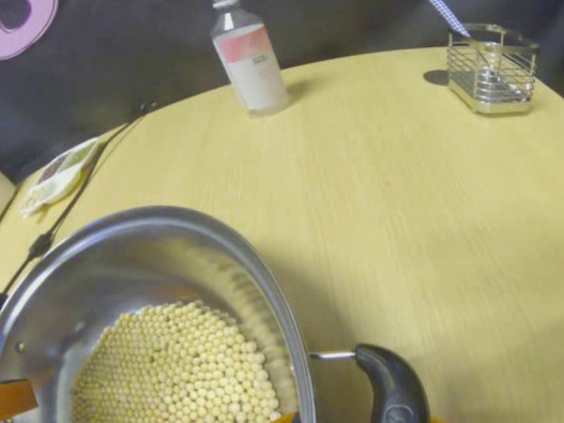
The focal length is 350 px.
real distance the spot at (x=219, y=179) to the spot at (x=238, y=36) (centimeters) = 19
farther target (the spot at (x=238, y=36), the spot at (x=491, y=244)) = spot at (x=238, y=36)
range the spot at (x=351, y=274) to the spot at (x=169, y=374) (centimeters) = 14
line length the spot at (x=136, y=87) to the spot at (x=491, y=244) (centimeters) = 62
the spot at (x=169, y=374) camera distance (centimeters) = 19
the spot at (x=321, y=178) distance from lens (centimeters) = 30
